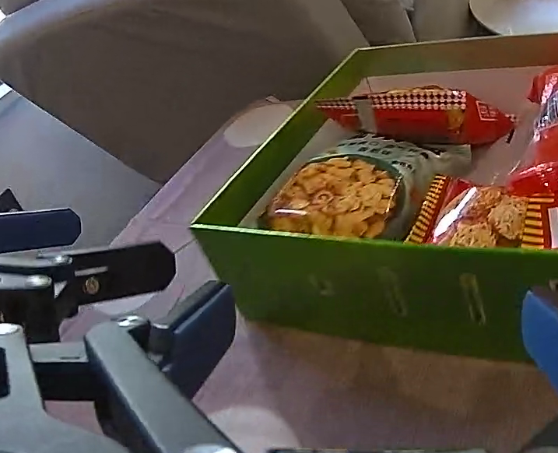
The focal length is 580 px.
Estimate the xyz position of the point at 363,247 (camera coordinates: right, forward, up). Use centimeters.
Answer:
(3.4, 23.2, -0.9)

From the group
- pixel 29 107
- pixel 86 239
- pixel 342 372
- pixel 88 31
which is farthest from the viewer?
pixel 86 239

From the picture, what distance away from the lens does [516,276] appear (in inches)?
7.83

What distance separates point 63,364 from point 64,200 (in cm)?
126.1

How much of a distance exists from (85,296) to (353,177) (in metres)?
0.17

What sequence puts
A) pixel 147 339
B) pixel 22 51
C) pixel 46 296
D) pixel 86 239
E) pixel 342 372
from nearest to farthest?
pixel 147 339, pixel 46 296, pixel 342 372, pixel 22 51, pixel 86 239

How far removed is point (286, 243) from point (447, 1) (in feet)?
2.32

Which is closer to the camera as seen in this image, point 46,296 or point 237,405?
point 46,296

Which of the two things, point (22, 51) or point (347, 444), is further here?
point (22, 51)

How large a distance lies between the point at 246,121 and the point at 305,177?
0.24 m

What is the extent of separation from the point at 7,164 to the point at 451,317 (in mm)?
1122

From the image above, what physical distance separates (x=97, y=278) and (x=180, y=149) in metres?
0.71

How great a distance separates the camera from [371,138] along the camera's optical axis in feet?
1.12

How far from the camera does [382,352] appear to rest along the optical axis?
0.27m

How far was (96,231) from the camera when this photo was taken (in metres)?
1.34

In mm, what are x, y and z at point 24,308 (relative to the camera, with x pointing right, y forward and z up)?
(-75, 157, -25)

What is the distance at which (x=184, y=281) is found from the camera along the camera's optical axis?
15.00 inches

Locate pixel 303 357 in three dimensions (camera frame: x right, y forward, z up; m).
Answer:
(0.011, 0.290, -0.067)

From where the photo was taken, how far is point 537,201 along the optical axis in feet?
0.80

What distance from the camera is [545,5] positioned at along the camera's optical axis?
2.511 feet

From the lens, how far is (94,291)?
0.630ft

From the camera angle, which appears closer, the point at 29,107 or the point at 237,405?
the point at 237,405

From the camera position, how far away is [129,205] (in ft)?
4.71
